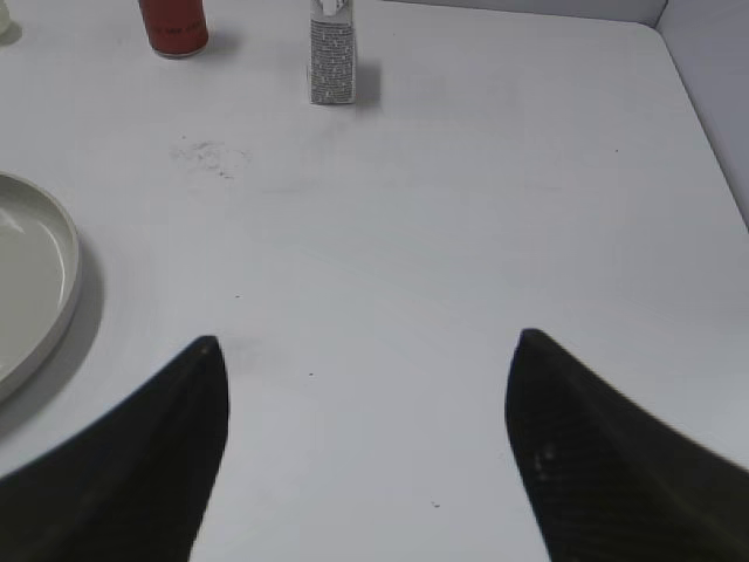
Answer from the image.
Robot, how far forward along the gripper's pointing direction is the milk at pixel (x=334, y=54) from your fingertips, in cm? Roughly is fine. 41 centimetres or so.
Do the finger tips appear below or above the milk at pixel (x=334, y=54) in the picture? The finger tips appear below the milk at pixel (x=334, y=54) in the picture.
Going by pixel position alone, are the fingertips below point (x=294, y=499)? No.
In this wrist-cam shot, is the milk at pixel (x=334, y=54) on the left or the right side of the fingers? For the milk at pixel (x=334, y=54), it's left.
